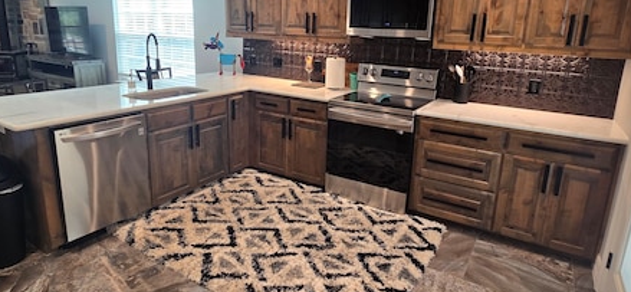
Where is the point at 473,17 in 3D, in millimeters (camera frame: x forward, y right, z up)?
(2862, 1176, 957)

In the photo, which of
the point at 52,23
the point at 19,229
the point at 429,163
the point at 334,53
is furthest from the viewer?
the point at 52,23

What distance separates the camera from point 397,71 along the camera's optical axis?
11.4ft

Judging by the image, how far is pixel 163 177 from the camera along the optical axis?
3131 millimetres

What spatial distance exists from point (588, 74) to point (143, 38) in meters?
5.55

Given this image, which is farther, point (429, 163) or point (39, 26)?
point (39, 26)

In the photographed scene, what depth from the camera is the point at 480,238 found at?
295cm

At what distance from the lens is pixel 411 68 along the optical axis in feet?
11.2

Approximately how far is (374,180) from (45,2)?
705 cm

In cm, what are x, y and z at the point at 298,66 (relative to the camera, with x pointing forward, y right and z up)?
(416, -19, 86)

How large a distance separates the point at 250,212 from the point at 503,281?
1835mm

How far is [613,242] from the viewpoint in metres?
2.27

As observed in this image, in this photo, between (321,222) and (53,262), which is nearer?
(53,262)

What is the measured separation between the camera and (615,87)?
275cm

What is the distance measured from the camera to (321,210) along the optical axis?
3227 millimetres

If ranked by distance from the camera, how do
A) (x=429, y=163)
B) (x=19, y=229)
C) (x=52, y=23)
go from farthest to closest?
(x=52, y=23), (x=429, y=163), (x=19, y=229)

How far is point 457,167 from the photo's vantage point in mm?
2880

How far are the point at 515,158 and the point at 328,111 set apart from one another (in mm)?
1463

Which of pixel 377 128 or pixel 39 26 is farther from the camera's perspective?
pixel 39 26

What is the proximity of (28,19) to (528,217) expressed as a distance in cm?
866

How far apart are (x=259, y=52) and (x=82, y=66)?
3.39 m

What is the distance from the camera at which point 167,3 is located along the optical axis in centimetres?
524

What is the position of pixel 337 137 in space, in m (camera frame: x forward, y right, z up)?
(3.34, 0.18, 0.08)
